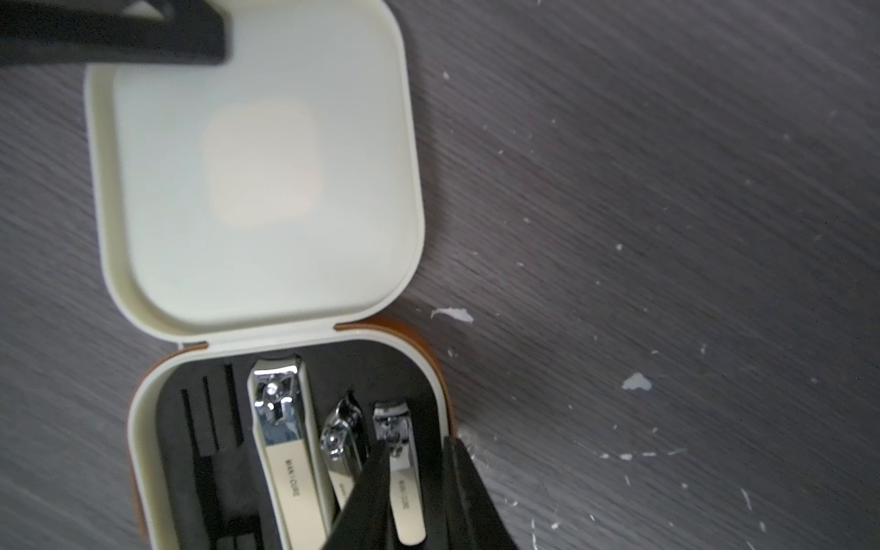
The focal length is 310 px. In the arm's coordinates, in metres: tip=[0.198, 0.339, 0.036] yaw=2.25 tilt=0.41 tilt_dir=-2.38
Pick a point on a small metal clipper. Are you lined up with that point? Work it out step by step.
Small metal clipper: at (276, 386)
Going straight down, the gripper lands at: (432, 437)
Gap right in the image ≈ -0.050 m
Gap up in the image ≈ 0.016 m
Image right, in the arm's axes = (cos(yaw), sin(yaw)) = (cos(2.25), sin(2.25)) = (-0.628, 0.778)
Image up, in the arm's axes = (-sin(yaw), cos(yaw)) = (-0.778, -0.628)
Move = gap right · image right + gap up · image up = -0.050 · (-0.628, 0.778) + 0.016 · (-0.778, -0.628) = (0.019, -0.049) m
Target = tip + move = (0.198, 0.339) + (0.019, -0.049) = (0.217, 0.290) m
Distance to move = √(0.019² + (-0.049)²) = 0.053 m
Lined up (within 0.02 m)? 0.053 ≥ 0.02, so no
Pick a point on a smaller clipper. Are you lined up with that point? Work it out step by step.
Smaller clipper: at (392, 420)
Going straight down, the gripper lands at: (432, 437)
Gap right in the image ≈ -0.013 m
Gap up in the image ≈ 0.006 m
Image right, in the arm's axes = (cos(yaw), sin(yaw)) = (cos(2.25), sin(2.25)) = (-0.628, 0.778)
Image up, in the arm's axes = (-sin(yaw), cos(yaw)) = (-0.778, -0.628)
Move = gap right · image right + gap up · image up = -0.013 · (-0.628, 0.778) + 0.006 · (-0.778, -0.628) = (0.003, -0.014) m
Target = tip + move = (0.198, 0.339) + (0.003, -0.014) = (0.201, 0.325) m
Distance to move = √(0.003² + (-0.014)²) = 0.014 m
Lined up (within 0.02 m)? 0.014 < 0.02, so yes
